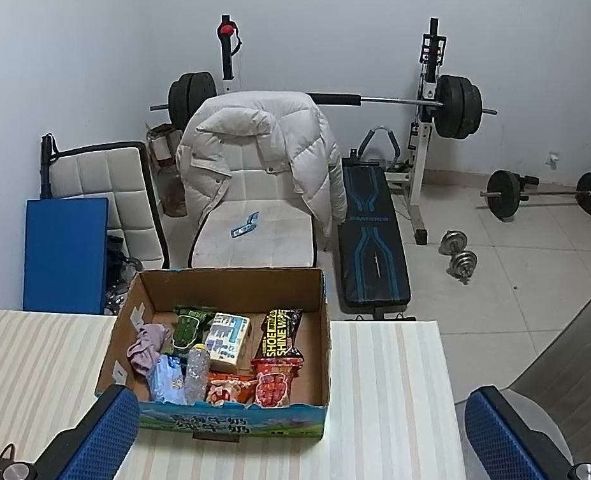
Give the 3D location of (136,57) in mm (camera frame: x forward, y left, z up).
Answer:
(1745, 807, 947)

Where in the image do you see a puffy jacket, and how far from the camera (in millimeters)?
(238, 122), 1325 millimeters

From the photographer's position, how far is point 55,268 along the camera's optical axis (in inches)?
41.87

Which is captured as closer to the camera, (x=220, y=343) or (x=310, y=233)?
(x=220, y=343)

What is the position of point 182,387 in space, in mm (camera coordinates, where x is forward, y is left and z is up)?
(519, 163, -209)

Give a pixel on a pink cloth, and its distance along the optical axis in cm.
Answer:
[146,346], 58.3 cm

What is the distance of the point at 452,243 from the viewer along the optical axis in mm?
1807

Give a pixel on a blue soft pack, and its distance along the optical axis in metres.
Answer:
(167,382), 0.519 metres

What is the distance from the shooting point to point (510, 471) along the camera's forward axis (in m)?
0.075

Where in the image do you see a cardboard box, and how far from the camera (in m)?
(113,346), 0.540 m

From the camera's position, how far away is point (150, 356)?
1.885 ft

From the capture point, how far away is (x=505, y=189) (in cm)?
201.0

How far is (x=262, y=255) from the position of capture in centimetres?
126.6

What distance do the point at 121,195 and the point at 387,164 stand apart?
1517 mm

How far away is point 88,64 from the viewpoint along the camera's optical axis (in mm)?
1334

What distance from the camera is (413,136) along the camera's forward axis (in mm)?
1962

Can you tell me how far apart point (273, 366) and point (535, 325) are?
1443 millimetres

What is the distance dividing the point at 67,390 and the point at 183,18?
73.84 inches

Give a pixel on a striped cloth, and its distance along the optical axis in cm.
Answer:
(368,449), 49.7 cm

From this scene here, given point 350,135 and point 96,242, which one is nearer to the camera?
point 96,242

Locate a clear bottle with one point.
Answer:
[196,365]

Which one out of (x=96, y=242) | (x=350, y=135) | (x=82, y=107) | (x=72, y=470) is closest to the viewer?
(x=72, y=470)

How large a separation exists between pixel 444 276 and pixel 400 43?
3.988 ft
